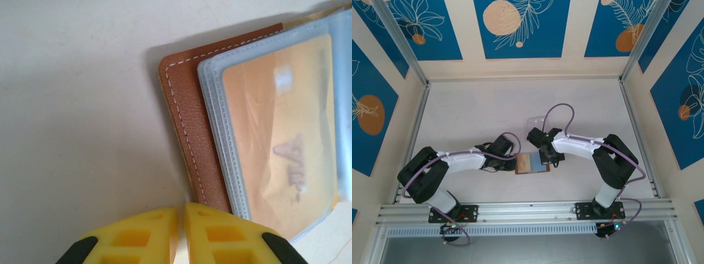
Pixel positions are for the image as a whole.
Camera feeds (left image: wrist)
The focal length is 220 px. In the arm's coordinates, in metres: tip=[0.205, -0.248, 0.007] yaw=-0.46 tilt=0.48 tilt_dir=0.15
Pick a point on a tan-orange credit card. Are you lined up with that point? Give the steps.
Tan-orange credit card: pixel (280, 126)
Spot straight below the gripper: (179, 212)
Error right in the image ≈ 0.043 m
Error up in the image ≈ 0.036 m
Image right, in the arm's axes = (cos(yaw), sin(yaw)) = (cos(-0.46), sin(-0.46)) = (0.896, -0.444)
Image up, in the arm's axes = (-sin(yaw), cos(yaw)) = (0.444, 0.896)
Move = error right × image right + error up × image up = 0.043 × (0.896, -0.444) + 0.036 × (0.444, 0.896) = (0.055, 0.013) m
New position = tip + move = (0.205, -0.248) + (0.055, 0.013) = (0.260, -0.235) m
Length of the move = √(0.055² + 0.013²) = 0.057 m
Lined up (within 0.02 m)? 0.057 ≥ 0.02, so no
